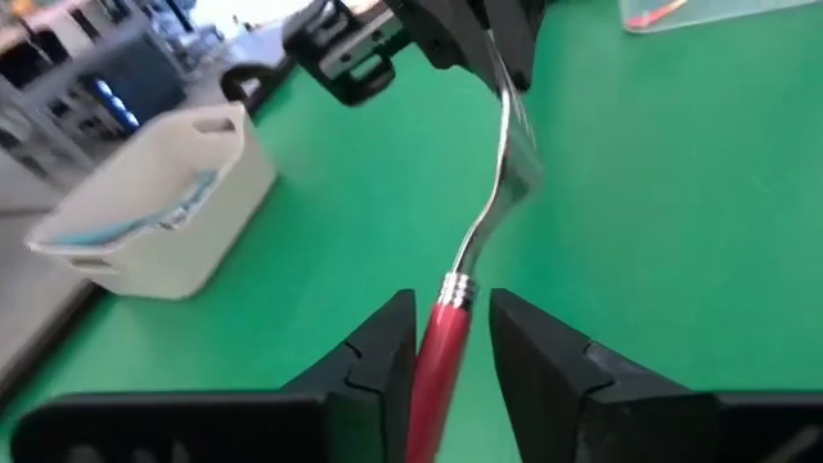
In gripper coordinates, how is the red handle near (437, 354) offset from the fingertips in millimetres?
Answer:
left: 5, down: 5, back: 13
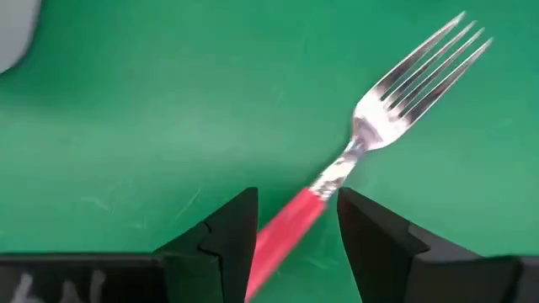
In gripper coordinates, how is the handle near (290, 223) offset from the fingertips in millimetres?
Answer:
left: 3, down: 16, forward: 8
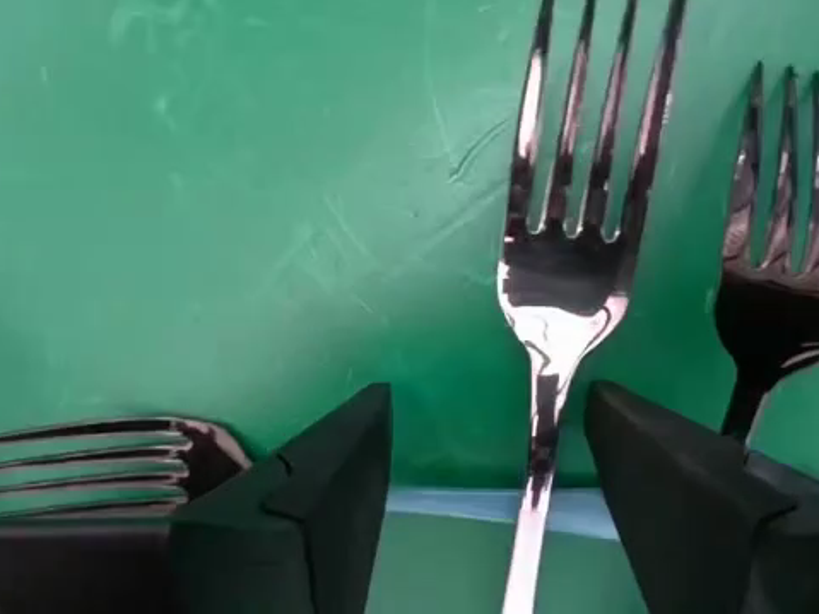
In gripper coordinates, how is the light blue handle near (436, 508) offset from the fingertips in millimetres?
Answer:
left: 11, down: 18, back: 7
